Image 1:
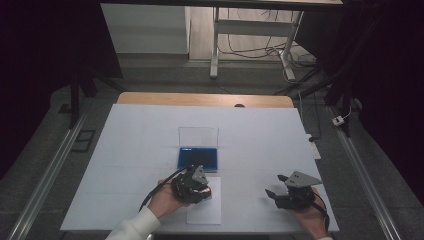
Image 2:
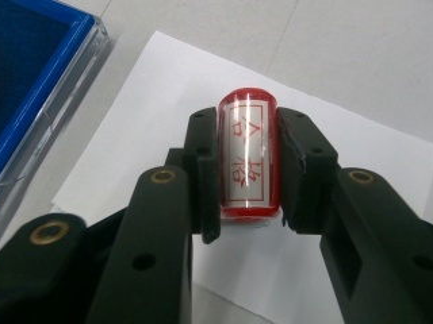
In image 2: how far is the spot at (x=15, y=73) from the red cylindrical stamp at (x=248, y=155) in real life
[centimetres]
about 11.1 cm
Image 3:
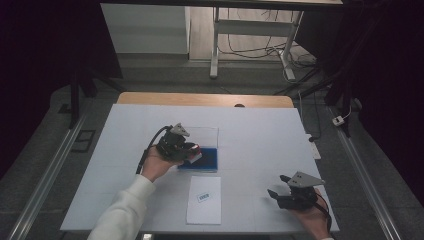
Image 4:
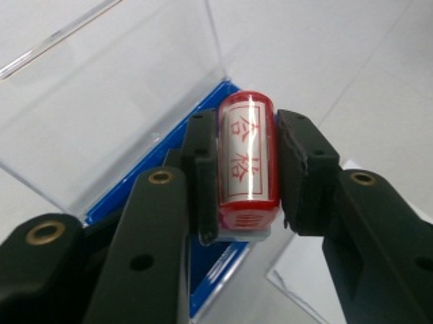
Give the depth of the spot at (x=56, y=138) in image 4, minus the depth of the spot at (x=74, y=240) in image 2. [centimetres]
14.1 cm
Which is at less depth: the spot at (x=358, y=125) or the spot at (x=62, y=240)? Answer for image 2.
the spot at (x=62, y=240)
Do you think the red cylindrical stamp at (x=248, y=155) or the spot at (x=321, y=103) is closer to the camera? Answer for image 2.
the red cylindrical stamp at (x=248, y=155)
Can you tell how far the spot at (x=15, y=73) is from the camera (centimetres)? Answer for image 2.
about 13.2 cm
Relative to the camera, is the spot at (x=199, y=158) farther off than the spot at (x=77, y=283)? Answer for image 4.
yes
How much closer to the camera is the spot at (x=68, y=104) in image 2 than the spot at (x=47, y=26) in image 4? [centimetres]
10.1 cm
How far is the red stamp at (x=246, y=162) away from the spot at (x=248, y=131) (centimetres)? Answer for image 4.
about 1.1 cm
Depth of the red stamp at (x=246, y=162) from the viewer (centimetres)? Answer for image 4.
about 9.9 cm
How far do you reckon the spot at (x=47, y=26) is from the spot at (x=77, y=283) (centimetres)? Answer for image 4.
about 25.2 cm
